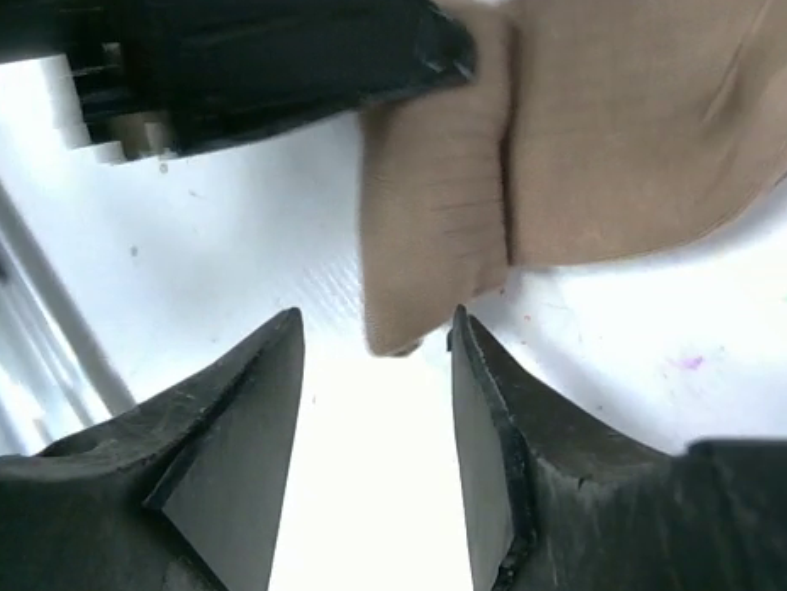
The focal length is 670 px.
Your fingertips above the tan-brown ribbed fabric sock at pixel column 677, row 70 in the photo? No.
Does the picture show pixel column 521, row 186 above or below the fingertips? Above.
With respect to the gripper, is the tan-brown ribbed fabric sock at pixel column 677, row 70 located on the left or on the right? Right.
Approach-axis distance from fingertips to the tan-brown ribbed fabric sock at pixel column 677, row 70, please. 0.064 metres.
